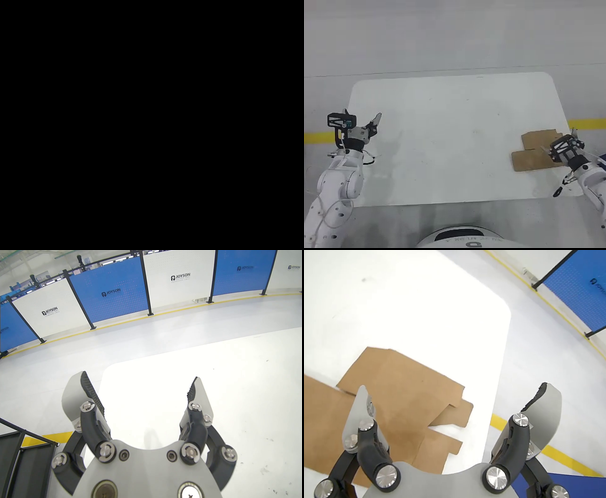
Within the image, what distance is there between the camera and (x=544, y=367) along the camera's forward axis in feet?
5.521

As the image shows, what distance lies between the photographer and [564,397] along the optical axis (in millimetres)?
1652

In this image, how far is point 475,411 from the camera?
0.238 metres

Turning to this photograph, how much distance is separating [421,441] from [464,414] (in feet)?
0.244

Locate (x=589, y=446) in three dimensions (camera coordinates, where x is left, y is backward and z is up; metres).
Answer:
(-1.414, -1.522, -0.774)

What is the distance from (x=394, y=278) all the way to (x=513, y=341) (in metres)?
1.519

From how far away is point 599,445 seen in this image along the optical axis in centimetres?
162.4

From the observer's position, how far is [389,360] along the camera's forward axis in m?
0.209

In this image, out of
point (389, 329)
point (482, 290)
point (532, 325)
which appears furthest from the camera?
point (532, 325)

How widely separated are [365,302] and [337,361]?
0.109m

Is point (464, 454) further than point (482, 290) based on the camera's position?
No

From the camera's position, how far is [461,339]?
0.289 m

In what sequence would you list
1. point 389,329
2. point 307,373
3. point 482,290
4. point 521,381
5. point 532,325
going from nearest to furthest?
point 307,373
point 389,329
point 482,290
point 521,381
point 532,325

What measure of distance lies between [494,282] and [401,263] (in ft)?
6.483

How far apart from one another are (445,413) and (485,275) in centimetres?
217.3

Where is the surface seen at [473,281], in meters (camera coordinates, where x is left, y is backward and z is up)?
(-0.047, -0.394, 0.243)

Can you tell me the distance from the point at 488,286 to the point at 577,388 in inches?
67.01

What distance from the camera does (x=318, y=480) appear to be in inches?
5.16

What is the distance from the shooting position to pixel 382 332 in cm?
22.3

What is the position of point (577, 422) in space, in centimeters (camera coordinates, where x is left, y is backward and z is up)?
(-130.9, -158.2, -52.4)

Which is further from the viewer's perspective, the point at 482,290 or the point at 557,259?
the point at 557,259

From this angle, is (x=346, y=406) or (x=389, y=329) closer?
(x=346, y=406)

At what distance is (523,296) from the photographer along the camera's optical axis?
216.8cm
